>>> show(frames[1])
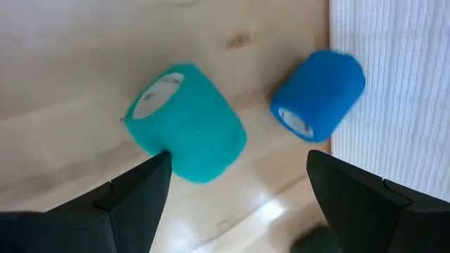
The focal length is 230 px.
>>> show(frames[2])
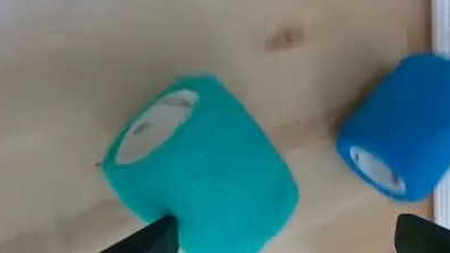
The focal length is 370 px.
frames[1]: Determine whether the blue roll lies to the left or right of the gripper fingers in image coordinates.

Right

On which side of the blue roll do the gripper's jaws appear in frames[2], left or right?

Left

